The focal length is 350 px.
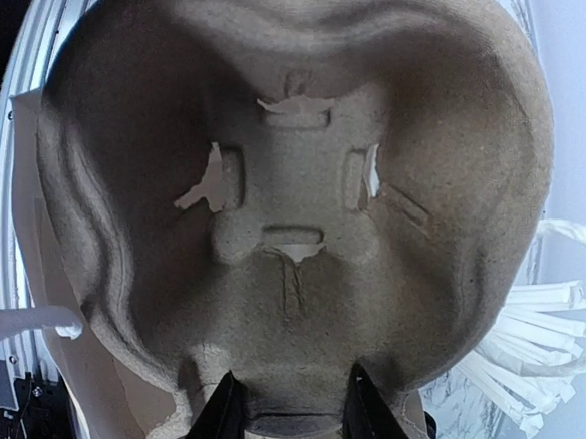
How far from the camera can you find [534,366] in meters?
0.235

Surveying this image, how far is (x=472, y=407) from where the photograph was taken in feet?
1.597

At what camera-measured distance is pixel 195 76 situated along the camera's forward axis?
68 mm

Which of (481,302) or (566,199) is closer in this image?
(481,302)

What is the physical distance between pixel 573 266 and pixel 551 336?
0.338 meters

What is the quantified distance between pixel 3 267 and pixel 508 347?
1.705 ft

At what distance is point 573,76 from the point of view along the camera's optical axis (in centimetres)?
44.7

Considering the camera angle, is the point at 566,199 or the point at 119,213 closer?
the point at 119,213

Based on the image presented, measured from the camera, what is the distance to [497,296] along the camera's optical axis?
0.234ft

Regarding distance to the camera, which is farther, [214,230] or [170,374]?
[214,230]

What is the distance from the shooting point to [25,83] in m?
0.278

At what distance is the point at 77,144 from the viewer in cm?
5.5

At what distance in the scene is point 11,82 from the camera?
0.272 m

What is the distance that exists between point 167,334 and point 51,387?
0.369 m

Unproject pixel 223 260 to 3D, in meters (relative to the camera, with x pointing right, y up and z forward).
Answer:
(-0.021, -0.012, 0.102)

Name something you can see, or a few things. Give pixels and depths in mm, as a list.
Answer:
- pulp carrier [297,174]: 95 mm

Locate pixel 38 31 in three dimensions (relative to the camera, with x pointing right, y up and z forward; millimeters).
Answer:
(-287, 211, 276)

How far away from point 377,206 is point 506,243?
40 millimetres
